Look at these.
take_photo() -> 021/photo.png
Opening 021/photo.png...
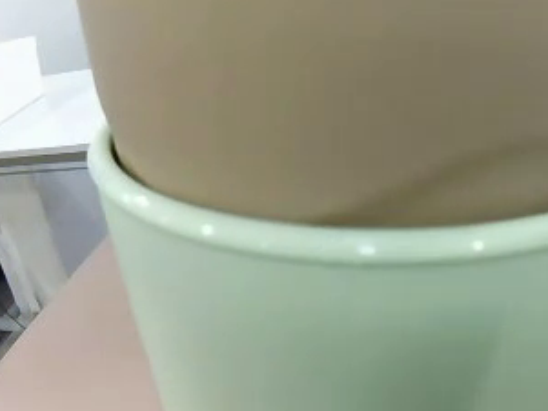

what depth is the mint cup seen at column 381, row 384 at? The mint cup seen at column 381, row 384 sits 0.065 m from the camera.
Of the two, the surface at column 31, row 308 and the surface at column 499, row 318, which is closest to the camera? Comparing how far the surface at column 31, row 308 and the surface at column 499, row 318 are from the camera, the nearer is the surface at column 499, row 318.
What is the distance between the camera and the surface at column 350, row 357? The image puts the surface at column 350, row 357 at a depth of 0.064 m.
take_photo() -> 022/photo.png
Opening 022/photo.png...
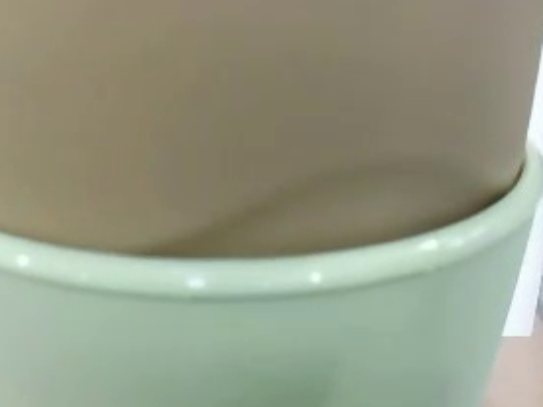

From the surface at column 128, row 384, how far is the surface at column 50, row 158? The real-world distance between the surface at column 128, row 384 and the surface at column 50, row 158 is approximately 0.023 m.
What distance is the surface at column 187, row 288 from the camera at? In camera coordinates, the surface at column 187, row 288 has a depth of 0.061 m.
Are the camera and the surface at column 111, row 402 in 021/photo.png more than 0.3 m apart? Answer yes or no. Yes
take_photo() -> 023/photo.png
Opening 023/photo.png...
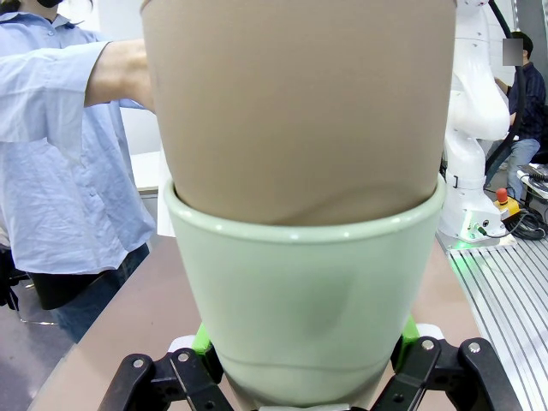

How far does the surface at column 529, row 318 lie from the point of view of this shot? By my estimate, the surface at column 529, row 318 is 0.470 m from the camera.
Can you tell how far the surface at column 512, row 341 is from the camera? Relative to the camera, the surface at column 512, row 341 sits at a depth of 0.438 m.
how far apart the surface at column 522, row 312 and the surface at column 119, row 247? A string stretched from the surface at column 522, row 312 to the surface at column 119, row 247 would measure 0.866 m.
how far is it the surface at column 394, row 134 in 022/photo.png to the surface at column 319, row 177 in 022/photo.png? The vector from the surface at column 394, row 134 in 022/photo.png to the surface at column 319, row 177 in 022/photo.png has a length of 0.008 m.
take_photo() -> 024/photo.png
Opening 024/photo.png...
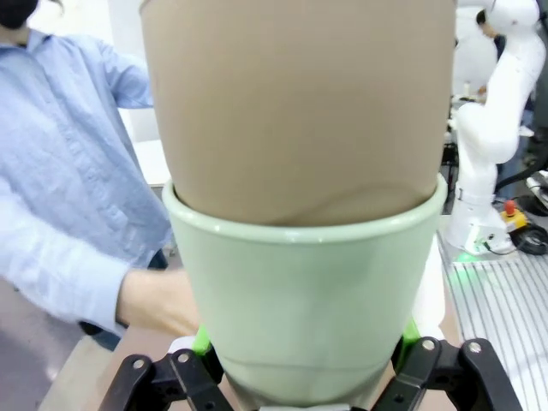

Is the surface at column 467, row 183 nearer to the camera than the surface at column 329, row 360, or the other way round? Of the surface at column 329, row 360 and the surface at column 467, row 183, the lower depth value goes to the surface at column 329, row 360.
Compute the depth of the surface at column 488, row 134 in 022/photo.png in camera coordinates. Along the camera's viewing axis, the surface at column 488, row 134 in 022/photo.png is 0.069 m out.
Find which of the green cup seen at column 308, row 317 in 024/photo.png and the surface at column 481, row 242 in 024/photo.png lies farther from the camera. Of the green cup seen at column 308, row 317 in 024/photo.png and the surface at column 481, row 242 in 024/photo.png, the one sitting further away is the surface at column 481, row 242 in 024/photo.png.
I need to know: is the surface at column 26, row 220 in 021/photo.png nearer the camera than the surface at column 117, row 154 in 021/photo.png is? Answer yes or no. No
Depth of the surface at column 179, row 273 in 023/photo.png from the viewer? The scene depth at the surface at column 179, row 273 in 023/photo.png is 0.572 m.
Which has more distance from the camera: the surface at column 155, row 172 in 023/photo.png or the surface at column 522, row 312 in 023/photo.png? In terms of distance to the camera, between the surface at column 522, row 312 in 023/photo.png and the surface at column 155, row 172 in 023/photo.png the larger belongs to the surface at column 155, row 172 in 023/photo.png.
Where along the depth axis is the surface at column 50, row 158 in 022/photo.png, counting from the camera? From the lens, the surface at column 50, row 158 in 022/photo.png is about 0.061 m away.
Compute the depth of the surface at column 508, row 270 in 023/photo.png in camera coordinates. The depth of the surface at column 508, row 270 in 023/photo.png is 0.619 m.
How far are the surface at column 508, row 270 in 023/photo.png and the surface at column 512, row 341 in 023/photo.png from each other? Straight-line distance, the surface at column 508, row 270 in 023/photo.png to the surface at column 512, row 341 in 023/photo.png: 0.245 m.
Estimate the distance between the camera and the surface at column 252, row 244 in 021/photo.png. The range from the camera to the surface at column 252, row 244 in 021/photo.png is 0.061 m.
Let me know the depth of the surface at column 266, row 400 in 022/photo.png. The distance between the lens and the surface at column 266, row 400 in 022/photo.png is 0.067 m.
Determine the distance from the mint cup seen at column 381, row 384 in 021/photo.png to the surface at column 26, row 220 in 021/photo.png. In the real scene, the mint cup seen at column 381, row 384 in 021/photo.png and the surface at column 26, row 220 in 021/photo.png are separated by 2.297 m, point to point.
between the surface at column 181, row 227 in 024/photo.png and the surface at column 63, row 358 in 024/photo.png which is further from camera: Between the surface at column 181, row 227 in 024/photo.png and the surface at column 63, row 358 in 024/photo.png, the greater distance from the camera belongs to the surface at column 63, row 358 in 024/photo.png.
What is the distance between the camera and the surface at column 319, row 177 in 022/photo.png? The distance between the camera and the surface at column 319, row 177 in 022/photo.png comes out to 0.063 m.
